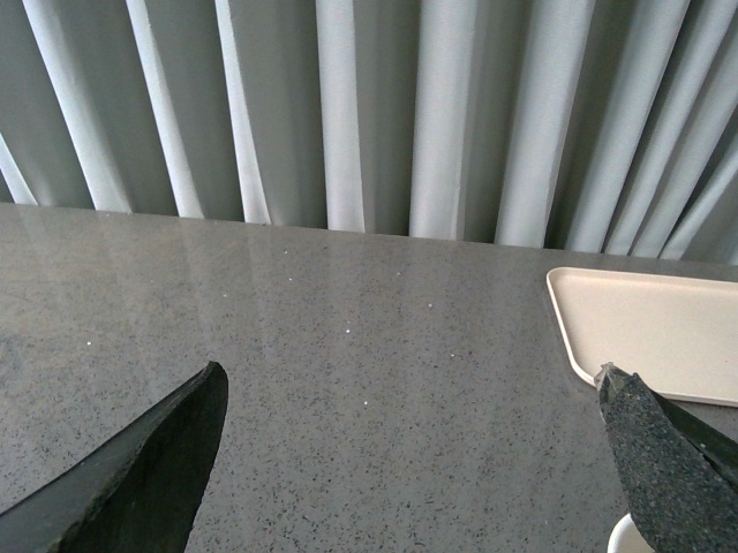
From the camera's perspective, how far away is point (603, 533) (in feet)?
1.040

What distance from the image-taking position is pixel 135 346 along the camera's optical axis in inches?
19.04

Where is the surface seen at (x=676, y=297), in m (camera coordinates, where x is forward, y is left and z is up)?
(0.571, -0.387, -0.018)

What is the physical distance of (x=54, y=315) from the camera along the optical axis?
53.1cm

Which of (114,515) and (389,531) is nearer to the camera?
(114,515)

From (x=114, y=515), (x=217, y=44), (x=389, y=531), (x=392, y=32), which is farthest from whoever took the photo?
(x=217, y=44)

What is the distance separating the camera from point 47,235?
2.347 ft

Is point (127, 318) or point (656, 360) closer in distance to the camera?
point (656, 360)

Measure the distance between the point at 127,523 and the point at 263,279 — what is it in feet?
1.787

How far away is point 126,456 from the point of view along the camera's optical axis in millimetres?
69

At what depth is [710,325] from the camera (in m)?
0.518

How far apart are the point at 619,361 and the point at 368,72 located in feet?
1.461

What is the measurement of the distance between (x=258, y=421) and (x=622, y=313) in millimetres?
427

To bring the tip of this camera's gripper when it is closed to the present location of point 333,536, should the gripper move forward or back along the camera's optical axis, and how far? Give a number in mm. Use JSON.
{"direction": "forward", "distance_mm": 211}

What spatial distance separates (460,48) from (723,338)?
1.438ft

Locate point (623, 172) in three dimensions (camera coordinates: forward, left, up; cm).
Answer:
(60.0, -33.6, 14.6)

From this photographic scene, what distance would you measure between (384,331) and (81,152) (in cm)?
58.9

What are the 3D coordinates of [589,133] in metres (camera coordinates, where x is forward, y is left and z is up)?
(0.606, -0.294, 0.199)

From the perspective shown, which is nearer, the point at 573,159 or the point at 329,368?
the point at 329,368

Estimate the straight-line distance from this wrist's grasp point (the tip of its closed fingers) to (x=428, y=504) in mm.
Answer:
274

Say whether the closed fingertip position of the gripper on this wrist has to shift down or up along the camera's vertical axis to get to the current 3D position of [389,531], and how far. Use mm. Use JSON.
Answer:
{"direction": "down", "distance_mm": 150}

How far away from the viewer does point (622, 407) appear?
0.300 feet

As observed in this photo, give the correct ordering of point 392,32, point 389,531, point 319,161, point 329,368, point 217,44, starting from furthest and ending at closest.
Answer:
point 319,161 > point 217,44 > point 392,32 > point 329,368 > point 389,531

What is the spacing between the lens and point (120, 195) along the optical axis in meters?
0.767

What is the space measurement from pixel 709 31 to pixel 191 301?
65.0 centimetres

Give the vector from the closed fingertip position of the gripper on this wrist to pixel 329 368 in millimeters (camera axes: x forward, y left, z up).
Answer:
(353, 47, -62)

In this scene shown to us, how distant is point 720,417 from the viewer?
1.328ft
